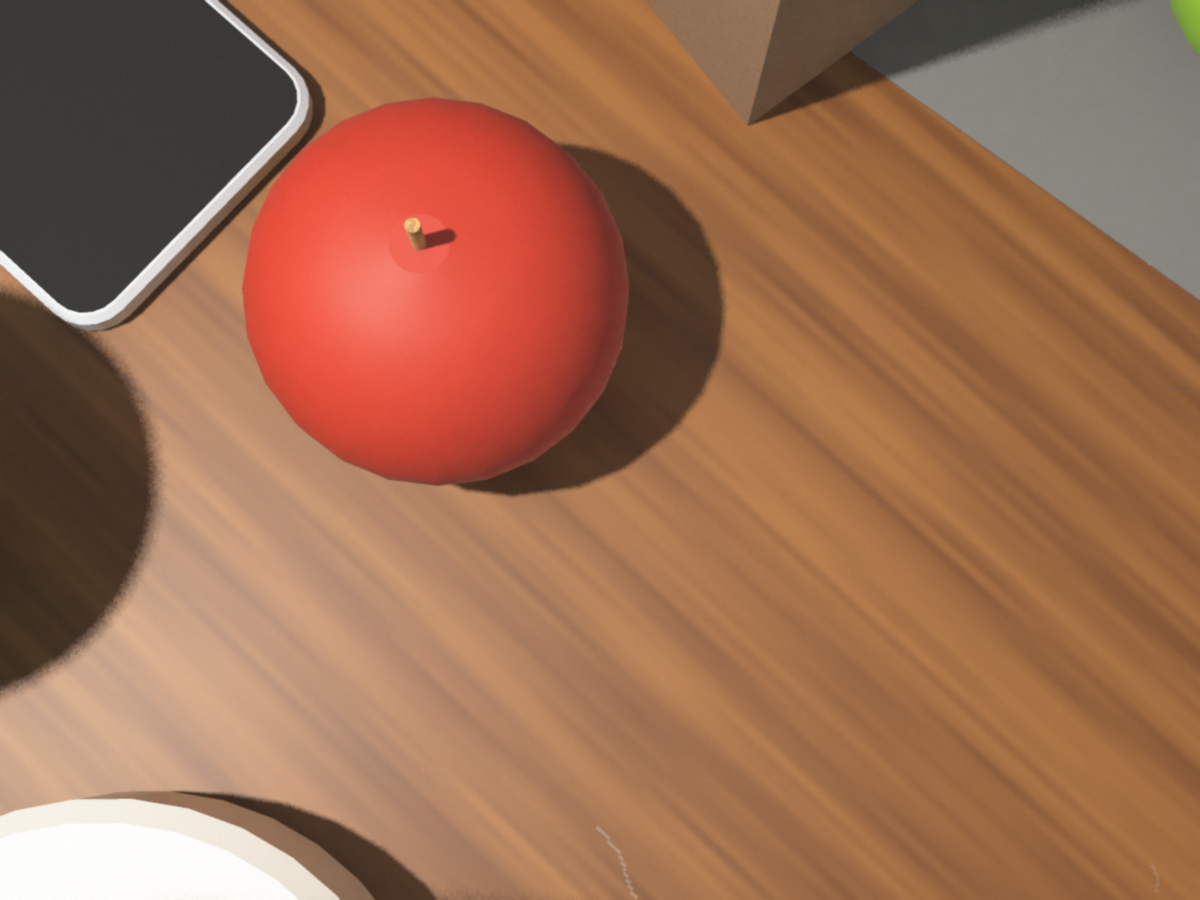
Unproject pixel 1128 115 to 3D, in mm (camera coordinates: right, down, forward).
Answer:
(112, -71, 340)

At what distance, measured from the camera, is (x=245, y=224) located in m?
0.34

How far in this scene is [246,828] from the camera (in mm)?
288

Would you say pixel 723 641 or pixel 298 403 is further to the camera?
pixel 723 641

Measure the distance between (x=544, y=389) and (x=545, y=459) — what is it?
0.05 meters

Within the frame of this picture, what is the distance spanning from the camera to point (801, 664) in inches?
12.69

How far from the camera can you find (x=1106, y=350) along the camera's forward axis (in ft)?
1.09

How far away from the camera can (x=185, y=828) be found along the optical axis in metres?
0.28

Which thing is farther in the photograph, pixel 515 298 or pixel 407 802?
pixel 407 802

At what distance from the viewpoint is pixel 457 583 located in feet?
1.06

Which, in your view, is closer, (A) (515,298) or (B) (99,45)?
(A) (515,298)

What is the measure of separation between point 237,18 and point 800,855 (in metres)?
0.21

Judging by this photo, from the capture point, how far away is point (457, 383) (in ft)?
0.89

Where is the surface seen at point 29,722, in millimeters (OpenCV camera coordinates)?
(-113, 54, 320)

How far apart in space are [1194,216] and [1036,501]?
7.0cm

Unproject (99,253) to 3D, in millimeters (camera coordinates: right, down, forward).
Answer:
(-102, -40, 327)

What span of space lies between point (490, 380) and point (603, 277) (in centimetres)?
2.9

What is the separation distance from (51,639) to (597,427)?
118 mm

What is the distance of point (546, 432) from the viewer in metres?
0.29

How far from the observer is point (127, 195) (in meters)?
0.33

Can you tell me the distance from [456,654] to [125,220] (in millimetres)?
111
